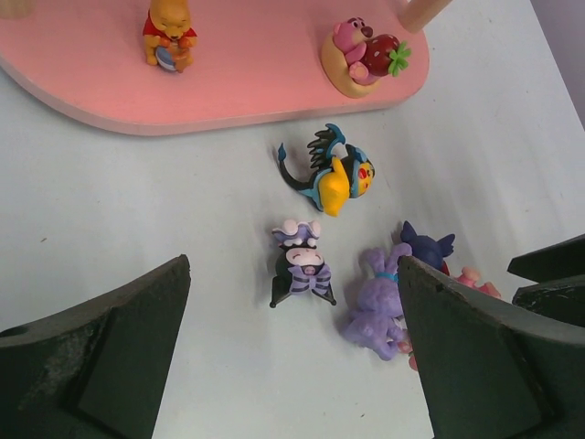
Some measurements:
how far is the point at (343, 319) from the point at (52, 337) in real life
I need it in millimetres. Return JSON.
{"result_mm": 238}
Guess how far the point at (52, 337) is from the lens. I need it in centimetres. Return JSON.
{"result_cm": 7.1}
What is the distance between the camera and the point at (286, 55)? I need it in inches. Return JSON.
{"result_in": 11.4}
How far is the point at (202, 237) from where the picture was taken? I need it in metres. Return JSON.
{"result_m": 0.249}
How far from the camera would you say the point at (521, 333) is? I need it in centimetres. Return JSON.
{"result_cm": 6.9}
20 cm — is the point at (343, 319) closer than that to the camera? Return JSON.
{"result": false}
